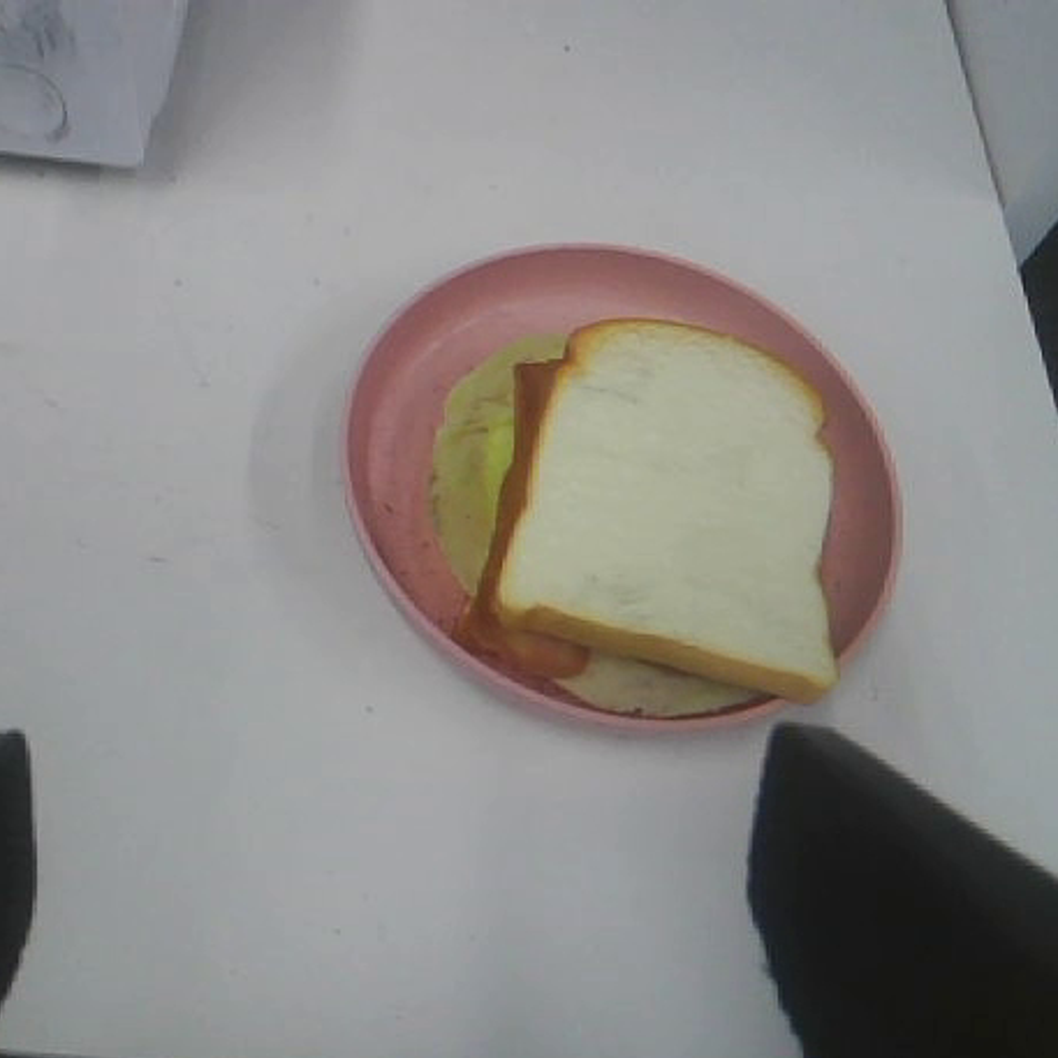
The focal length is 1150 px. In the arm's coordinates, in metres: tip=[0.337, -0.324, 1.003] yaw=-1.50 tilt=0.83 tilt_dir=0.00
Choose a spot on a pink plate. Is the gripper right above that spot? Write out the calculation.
Pink plate: at (397, 443)
Spot straight below the gripper: (304, 995)
Error right in the image ≈ 0.029 m
Error up in the image ≈ 0.198 m
Image right, in the arm's axes = (cos(yaw), sin(yaw)) = (cos(-1.50), sin(-1.50)) = (0.071, -0.997)
Image up, in the arm's axes = (-sin(yaw), cos(yaw)) = (0.997, 0.071)
Move = error right × image right + error up × image up = 0.029 × (0.071, -0.997) + 0.198 × (0.997, 0.071) = (0.199, -0.015) m
Target = tip + move = (0.337, -0.324) + (0.199, -0.015) = (0.536, -0.339) m
Length of the move = √(0.199² + (-0.015)²) = 0.200 m
Lined up (within 0.02 m)? 0.200 ≥ 0.02, so no
